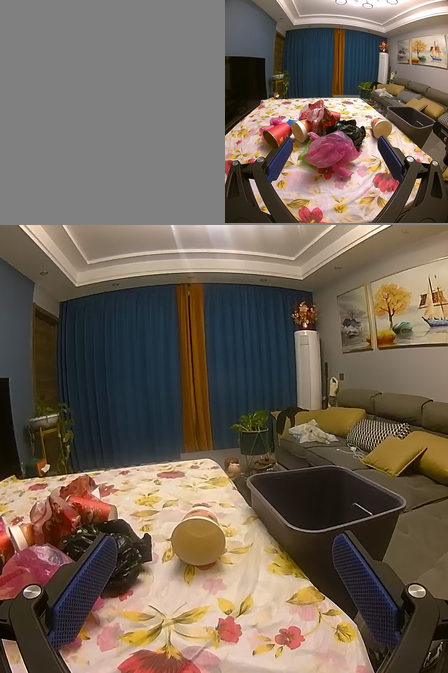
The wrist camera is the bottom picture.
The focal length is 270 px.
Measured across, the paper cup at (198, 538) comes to 7.2 centimetres.
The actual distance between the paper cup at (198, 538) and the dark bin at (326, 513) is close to 34.7 centimetres.
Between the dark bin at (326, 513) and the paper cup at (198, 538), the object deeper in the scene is the dark bin.
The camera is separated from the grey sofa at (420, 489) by 126.0 centimetres.
